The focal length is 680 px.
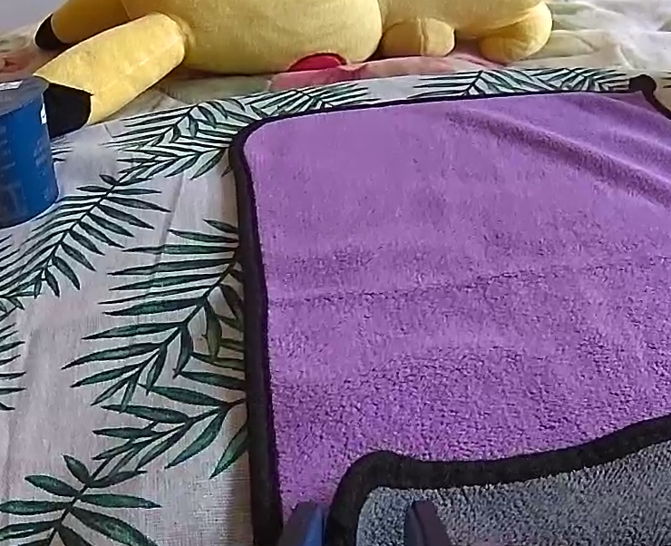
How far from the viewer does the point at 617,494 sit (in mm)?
168

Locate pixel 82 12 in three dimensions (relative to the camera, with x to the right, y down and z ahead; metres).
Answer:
(-0.248, -0.262, 0.598)

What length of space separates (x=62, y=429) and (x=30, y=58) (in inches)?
21.50

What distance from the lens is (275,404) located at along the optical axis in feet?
0.680

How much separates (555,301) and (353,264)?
81 millimetres

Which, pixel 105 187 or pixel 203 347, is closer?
pixel 203 347

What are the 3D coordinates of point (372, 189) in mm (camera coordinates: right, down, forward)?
(17, -40, 321)

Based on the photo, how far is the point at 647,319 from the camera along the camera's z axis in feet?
0.775

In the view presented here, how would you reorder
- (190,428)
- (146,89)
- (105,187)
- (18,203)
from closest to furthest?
(190,428) < (18,203) < (105,187) < (146,89)

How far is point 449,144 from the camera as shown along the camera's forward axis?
358 millimetres

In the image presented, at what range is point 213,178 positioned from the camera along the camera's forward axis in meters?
0.352

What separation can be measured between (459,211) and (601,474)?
152 millimetres

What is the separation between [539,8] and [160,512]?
0.537m

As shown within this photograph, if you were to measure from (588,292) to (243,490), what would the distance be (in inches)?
5.96

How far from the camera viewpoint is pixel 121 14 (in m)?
0.586

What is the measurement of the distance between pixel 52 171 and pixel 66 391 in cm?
16.1

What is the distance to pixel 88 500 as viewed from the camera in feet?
0.616

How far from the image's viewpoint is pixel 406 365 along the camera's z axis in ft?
0.723

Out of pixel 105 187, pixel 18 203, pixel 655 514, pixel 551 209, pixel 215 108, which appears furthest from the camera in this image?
pixel 215 108

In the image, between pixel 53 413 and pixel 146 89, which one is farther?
pixel 146 89

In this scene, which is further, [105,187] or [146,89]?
[146,89]

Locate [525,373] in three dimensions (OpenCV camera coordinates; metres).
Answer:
(0.064, 0.033, 0.218)

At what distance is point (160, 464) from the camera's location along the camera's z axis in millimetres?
197
